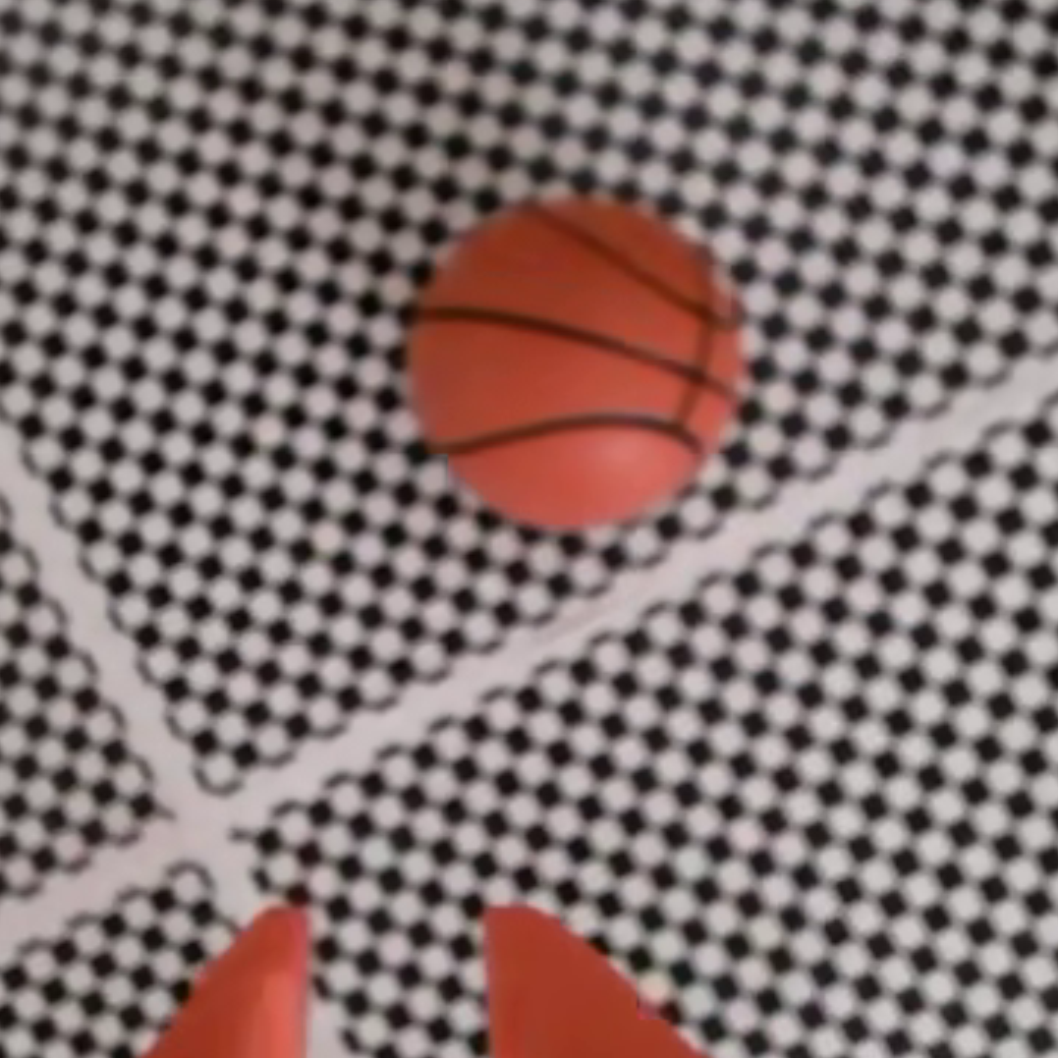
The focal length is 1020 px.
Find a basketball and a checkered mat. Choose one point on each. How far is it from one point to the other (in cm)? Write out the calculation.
Basketball: at (570, 361), depth ≈ 16.9 cm
Checkered mat: at (920, 705), depth ≈ 22.9 cm
Gap in the image plane ≈ 11.3 cm
Depth gap = 22.9 - 16.9 = 6.0 cm
Distance = sqrt(gap in the image plane^2 + depth gap^2) = sqrt(11.3^2 + 6.0^2) = 12.8 cm
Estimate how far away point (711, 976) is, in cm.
23.5
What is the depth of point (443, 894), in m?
0.24
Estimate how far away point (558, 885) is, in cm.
23.8
